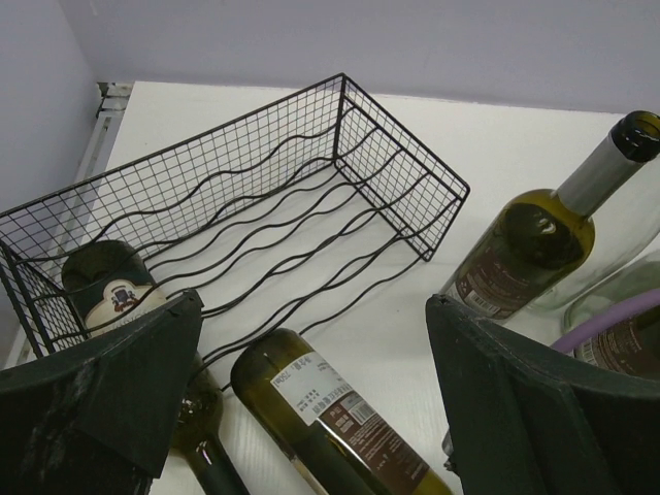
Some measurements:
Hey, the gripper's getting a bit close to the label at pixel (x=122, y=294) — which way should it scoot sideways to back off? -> right
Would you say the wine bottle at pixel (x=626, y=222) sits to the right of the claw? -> yes
